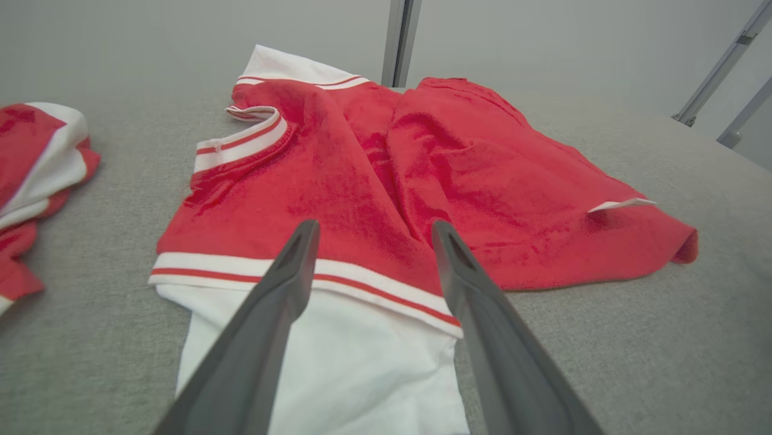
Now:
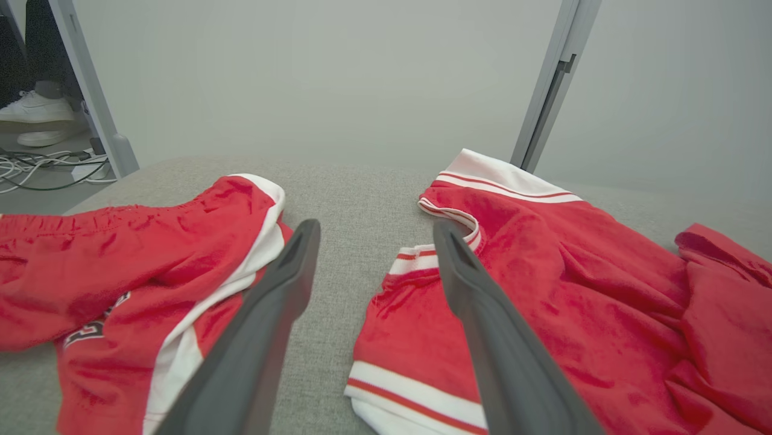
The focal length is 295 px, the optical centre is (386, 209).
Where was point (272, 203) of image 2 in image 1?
[62, 125]
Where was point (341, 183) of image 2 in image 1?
[172, 106]
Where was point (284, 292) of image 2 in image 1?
on the gripper
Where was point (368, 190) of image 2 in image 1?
[203, 109]
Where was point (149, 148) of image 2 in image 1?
out of view
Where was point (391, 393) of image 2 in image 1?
[198, 271]
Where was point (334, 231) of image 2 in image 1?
[155, 150]
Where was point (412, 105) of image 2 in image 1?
[269, 22]
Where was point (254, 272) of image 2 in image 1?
[45, 197]
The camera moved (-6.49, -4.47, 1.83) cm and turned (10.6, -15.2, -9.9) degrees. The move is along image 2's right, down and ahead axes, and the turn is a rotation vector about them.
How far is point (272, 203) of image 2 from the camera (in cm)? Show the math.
In image 1: (62, 125)
Lens distortion: too large to triangulate
Estimated depth ~ 24.0 cm
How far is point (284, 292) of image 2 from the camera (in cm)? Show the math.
In image 1: it moves with the camera, so can't triangulate
Estimated depth ~ 7.6 cm
